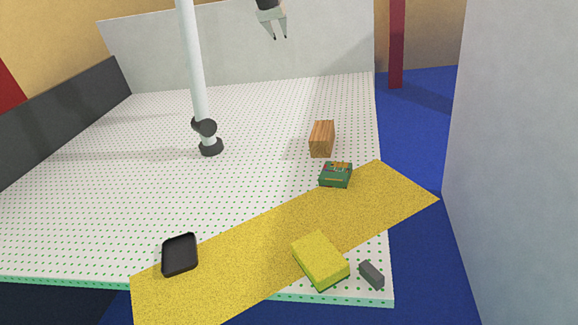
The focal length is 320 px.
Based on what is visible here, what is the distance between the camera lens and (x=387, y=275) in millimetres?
603

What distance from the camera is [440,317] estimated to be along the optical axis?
4.063 ft

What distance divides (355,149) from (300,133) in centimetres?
21.8

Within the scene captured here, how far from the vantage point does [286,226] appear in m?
0.75

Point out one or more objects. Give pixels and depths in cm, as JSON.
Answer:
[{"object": "tray", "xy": [179, 255], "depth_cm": 72.5}, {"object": "box", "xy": [335, 175], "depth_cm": 83.3}, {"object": "block", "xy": [322, 138], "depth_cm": 92.4}]

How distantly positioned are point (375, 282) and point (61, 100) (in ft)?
4.58

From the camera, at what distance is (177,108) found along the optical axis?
4.790ft

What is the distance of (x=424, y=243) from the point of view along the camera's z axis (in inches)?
60.12

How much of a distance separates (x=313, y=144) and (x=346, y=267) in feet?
1.37

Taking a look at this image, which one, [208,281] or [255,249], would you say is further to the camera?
[255,249]

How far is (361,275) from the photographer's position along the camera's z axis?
60.8 cm

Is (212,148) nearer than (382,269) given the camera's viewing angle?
No

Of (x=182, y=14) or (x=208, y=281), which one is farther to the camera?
(x=182, y=14)

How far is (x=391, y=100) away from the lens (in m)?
2.78

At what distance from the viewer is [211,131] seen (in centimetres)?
102.1

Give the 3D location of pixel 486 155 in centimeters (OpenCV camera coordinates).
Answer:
(66.9, -2.3, 109.4)

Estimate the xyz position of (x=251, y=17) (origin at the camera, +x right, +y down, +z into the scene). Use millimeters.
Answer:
(-160, -626, 1392)

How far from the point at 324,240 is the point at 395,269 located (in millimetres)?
941
